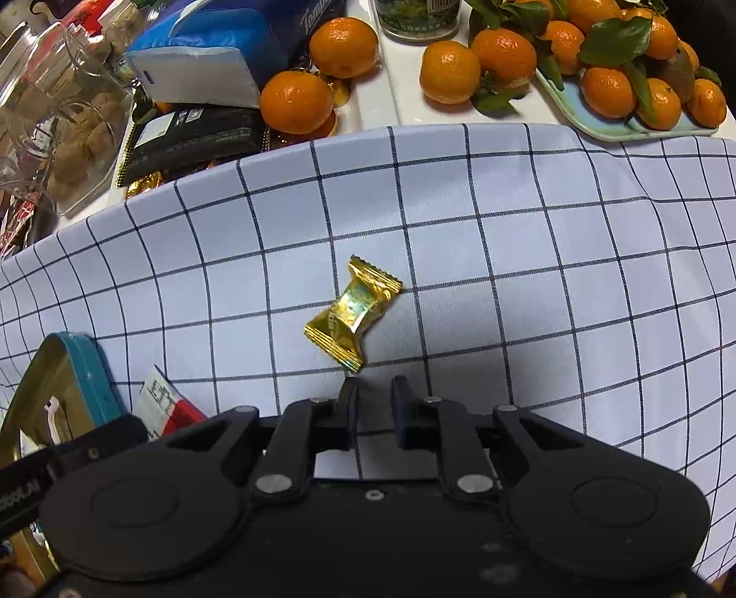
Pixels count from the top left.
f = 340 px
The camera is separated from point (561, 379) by 158 millimetres.
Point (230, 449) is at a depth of 67 millimetres.
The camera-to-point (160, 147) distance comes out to 190 millimetres.
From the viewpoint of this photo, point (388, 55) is 207 millimetres away.
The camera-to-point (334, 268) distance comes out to 185 millimetres.
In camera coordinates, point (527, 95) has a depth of 189 millimetres.
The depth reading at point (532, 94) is 188 millimetres.
